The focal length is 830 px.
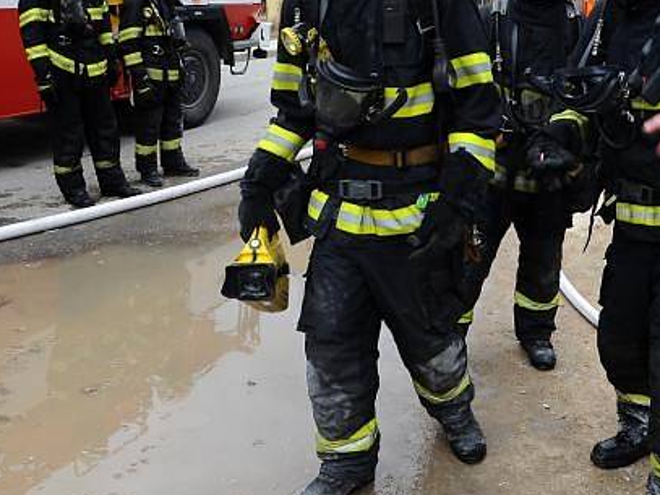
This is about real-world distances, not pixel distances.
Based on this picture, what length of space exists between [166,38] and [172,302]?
2.84 metres

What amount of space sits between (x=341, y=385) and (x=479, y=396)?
987 mm

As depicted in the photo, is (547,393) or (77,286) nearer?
(547,393)

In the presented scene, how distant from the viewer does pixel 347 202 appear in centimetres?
258

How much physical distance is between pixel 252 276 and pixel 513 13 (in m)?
1.81

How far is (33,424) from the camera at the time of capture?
3.14 m

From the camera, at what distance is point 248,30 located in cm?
980

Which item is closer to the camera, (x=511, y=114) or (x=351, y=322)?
(x=351, y=322)

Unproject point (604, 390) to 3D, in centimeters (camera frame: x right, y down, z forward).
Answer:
(115, 60, 350)

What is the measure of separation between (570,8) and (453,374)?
6.06 feet

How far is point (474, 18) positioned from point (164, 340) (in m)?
2.21

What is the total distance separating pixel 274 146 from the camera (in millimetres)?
2673

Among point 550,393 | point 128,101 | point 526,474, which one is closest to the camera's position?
point 526,474

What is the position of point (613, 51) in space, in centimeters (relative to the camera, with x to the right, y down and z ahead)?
(89, -61, 254)

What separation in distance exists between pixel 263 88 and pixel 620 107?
10.4 meters

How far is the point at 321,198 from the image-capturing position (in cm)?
268

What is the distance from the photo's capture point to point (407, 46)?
95.7 inches

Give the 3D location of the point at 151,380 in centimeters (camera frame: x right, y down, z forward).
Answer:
(-74, 55, 350)

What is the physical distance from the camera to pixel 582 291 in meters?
4.63

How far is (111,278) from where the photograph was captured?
184 inches

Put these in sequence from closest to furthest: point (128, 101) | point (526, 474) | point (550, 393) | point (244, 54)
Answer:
point (526, 474), point (550, 393), point (128, 101), point (244, 54)

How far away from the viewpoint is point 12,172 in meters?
7.07
